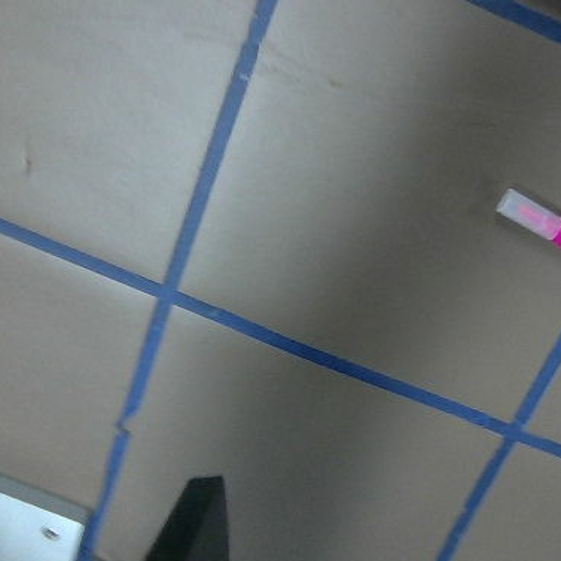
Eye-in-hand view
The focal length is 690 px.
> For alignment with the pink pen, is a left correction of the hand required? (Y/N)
N.
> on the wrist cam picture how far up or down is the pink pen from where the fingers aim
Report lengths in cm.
3.8 cm up.
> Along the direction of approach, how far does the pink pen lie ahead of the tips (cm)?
24.7 cm.
